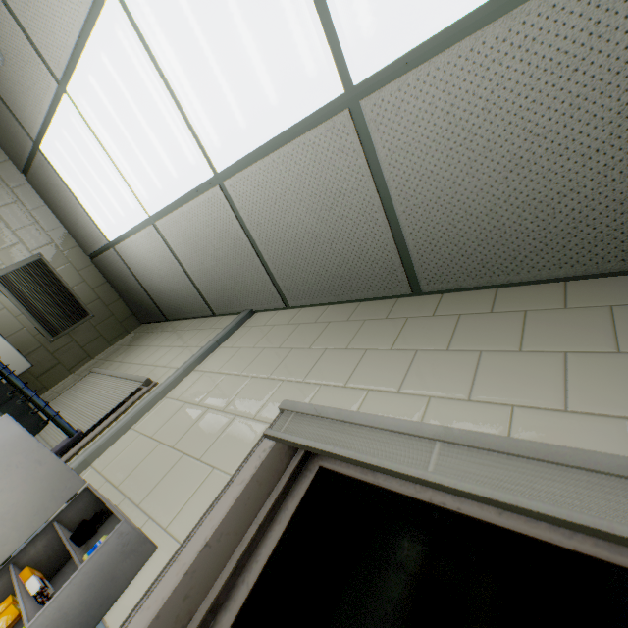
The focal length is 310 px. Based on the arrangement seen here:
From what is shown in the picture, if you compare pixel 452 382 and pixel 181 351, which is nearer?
pixel 452 382

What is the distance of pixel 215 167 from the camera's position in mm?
1916

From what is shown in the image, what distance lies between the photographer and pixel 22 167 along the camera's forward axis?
10.8 ft

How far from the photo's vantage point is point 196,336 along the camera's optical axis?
2.80 meters

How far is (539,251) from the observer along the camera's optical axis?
4.22 feet

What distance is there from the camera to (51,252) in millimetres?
3527

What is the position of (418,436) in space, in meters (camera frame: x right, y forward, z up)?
(0.31, 0.92, -0.36)

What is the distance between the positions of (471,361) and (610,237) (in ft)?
2.21

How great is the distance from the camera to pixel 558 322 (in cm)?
114

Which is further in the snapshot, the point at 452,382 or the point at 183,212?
the point at 183,212

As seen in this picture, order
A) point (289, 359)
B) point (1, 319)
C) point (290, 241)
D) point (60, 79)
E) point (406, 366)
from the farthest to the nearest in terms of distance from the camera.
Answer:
point (1, 319) → point (60, 79) → point (290, 241) → point (289, 359) → point (406, 366)

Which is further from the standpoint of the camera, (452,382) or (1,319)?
(1,319)

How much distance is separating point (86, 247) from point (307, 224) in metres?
3.18

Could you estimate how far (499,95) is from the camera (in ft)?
3.52

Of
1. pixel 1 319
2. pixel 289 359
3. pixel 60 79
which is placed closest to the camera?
pixel 289 359

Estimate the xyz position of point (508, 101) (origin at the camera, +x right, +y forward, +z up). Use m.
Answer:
(0.66, 1.07, 0.72)

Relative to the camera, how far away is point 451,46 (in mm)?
1072

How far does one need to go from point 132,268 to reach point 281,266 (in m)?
2.08

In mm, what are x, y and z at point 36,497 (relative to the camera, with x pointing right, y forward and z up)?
(-1019, 1154, -676)

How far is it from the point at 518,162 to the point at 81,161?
316 centimetres

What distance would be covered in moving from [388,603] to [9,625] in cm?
113

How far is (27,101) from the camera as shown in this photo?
2.53 metres

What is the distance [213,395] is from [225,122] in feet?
4.93
